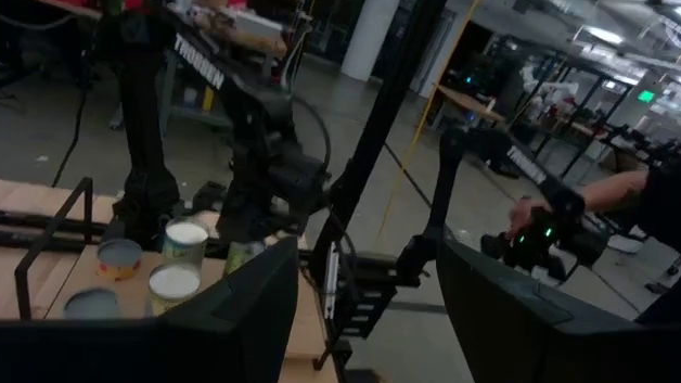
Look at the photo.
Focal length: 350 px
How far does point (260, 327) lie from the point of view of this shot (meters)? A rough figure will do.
Estimated at 0.07 m.
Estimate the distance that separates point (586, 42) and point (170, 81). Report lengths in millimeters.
Best guess: 5006 mm.
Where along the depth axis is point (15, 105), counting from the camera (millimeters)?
Its depth is about 2461 mm.
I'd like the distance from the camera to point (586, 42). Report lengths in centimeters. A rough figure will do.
Roughly 455 cm from the viewpoint.
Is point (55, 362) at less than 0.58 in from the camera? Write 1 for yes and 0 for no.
0
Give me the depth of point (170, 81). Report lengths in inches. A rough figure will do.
Its depth is about 98 in.
